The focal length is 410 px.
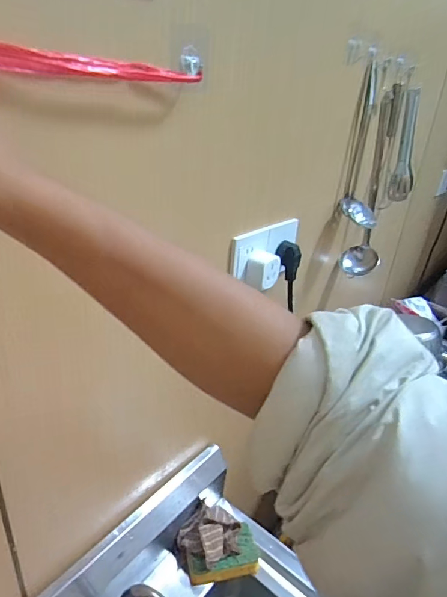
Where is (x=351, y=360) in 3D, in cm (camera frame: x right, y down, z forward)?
(6.4, 3.1, 20.2)

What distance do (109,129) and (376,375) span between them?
30.5cm

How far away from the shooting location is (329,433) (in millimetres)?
200

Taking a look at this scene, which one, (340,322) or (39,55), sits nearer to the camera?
(340,322)

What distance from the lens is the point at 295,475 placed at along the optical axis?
8.17 inches

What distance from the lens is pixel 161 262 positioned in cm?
22.2

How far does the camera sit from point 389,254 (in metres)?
1.287

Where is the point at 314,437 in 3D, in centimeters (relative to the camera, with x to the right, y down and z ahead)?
(4.5, 6.9, 20.2)

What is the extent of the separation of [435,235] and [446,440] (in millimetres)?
1613

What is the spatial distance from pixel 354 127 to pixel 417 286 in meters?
1.072

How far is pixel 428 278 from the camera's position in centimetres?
163.0

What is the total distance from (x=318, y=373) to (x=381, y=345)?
0.042 metres

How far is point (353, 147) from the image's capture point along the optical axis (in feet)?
2.528

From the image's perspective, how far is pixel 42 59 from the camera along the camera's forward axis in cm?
29.4

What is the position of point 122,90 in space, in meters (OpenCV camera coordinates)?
(-0.089, -0.182, 0.356)

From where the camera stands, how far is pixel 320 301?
891mm

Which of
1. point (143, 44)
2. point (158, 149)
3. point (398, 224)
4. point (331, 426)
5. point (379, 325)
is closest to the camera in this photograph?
point (331, 426)

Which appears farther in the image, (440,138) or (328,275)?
(440,138)

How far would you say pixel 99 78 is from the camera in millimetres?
335

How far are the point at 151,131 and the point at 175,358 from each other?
0.854 ft

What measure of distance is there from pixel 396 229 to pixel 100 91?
3.674 ft

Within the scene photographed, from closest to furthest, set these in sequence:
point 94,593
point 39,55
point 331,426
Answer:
point 331,426 < point 39,55 < point 94,593

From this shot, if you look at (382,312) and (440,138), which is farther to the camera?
(440,138)
